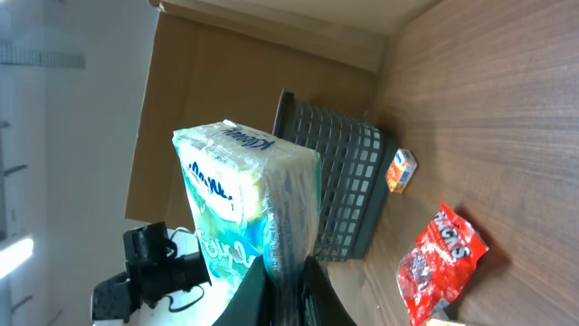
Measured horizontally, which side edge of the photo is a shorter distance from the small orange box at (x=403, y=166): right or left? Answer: right
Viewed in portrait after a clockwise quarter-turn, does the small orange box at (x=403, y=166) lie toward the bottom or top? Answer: bottom
